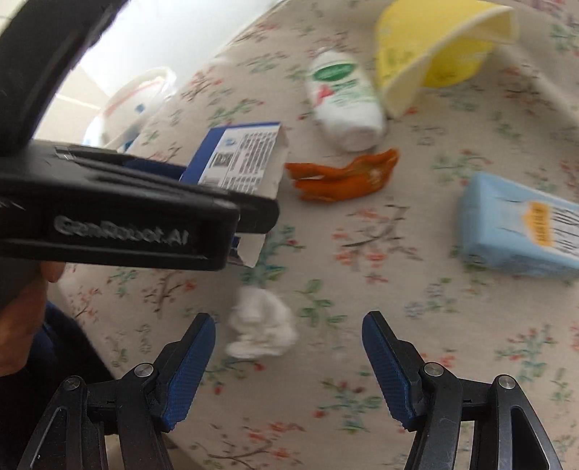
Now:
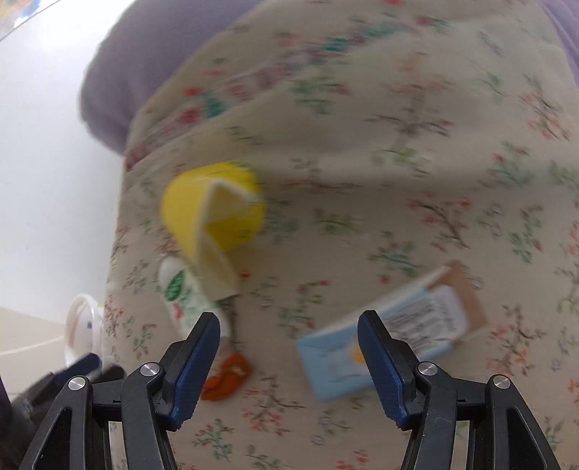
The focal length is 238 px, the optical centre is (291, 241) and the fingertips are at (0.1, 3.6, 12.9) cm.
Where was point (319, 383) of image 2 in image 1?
[487, 222]
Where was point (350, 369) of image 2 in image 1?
[518, 227]
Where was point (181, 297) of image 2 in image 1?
[338, 83]
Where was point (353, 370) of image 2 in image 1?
[521, 229]
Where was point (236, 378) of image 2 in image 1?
[364, 185]
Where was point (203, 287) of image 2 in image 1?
[375, 86]
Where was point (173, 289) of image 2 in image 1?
[332, 72]
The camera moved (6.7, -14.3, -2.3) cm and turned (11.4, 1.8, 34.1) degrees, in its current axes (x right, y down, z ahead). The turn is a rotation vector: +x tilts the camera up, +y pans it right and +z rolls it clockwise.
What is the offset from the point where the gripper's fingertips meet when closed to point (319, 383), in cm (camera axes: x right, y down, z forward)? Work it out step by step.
Same point in image 1: (487, 222)
Lens distortion: too large to triangulate
Depth by eye ≈ 13.0 cm
Right of the camera ≈ 1.8 cm
Down from the camera ≈ 9.0 cm
From the fingertips = (right, down, depth) - fingertips = (1.8, 9.0, 13.0) - (0.1, 3.6, 12.9) = (1.7, 5.4, 0.1) cm
Is that point where the fingertips would close? no
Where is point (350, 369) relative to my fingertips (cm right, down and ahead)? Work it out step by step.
Same point in image 1: (518, 227)
Lens distortion: too large to triangulate
Depth by eye ≈ 12.5 cm
Right of the camera ≈ 3.5 cm
Down from the camera ≈ 7.7 cm
From the fingertips = (right, down, depth) - fingertips = (3.5, 7.7, 12.5) - (0.1, 3.6, 12.9) = (3.4, 4.1, -0.4) cm
Is that point where the fingertips would close? no
